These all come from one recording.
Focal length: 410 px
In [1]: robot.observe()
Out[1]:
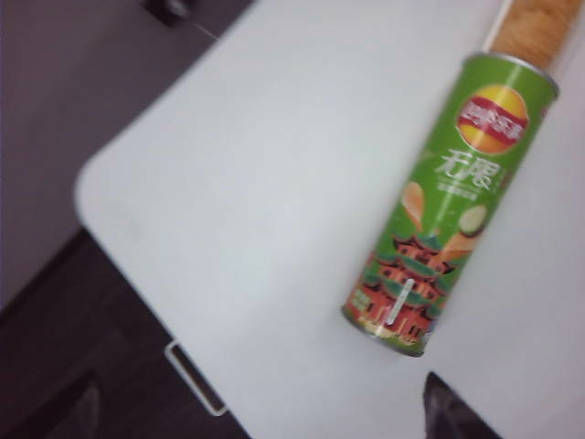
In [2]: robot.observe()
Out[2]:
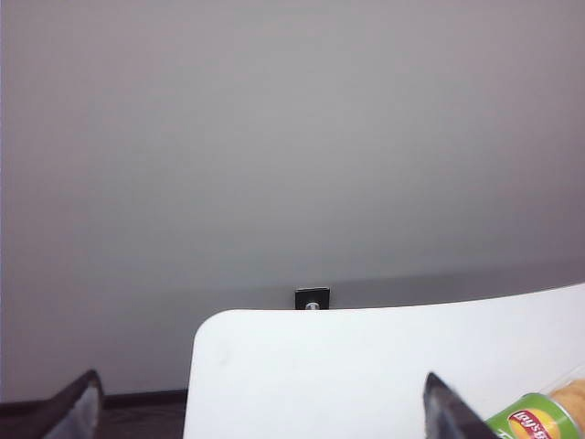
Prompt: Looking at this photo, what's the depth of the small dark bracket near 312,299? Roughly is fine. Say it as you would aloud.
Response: one hundred five centimetres

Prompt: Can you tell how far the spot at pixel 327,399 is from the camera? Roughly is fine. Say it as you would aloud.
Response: forty-seven centimetres

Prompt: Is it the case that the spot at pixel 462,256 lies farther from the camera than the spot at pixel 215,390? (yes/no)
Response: yes

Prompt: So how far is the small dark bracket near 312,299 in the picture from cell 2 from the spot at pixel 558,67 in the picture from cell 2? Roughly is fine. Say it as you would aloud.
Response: seventy-two centimetres

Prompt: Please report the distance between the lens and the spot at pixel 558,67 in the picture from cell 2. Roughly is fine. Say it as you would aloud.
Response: seventy-eight centimetres

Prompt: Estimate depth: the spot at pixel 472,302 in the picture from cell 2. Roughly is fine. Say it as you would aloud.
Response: fifty-nine centimetres

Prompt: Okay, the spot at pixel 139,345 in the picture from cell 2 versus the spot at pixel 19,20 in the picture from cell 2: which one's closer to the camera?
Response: the spot at pixel 19,20 in the picture from cell 2

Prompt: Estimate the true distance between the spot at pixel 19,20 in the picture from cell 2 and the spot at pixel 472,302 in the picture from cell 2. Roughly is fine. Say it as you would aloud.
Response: eighty-one centimetres

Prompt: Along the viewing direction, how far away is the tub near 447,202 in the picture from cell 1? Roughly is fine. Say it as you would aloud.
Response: twenty-eight centimetres

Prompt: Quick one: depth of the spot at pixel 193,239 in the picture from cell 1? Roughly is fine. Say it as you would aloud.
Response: forty centimetres

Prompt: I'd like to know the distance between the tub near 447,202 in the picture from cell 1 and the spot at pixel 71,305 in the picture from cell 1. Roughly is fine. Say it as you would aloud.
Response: one hundred twenty-seven centimetres

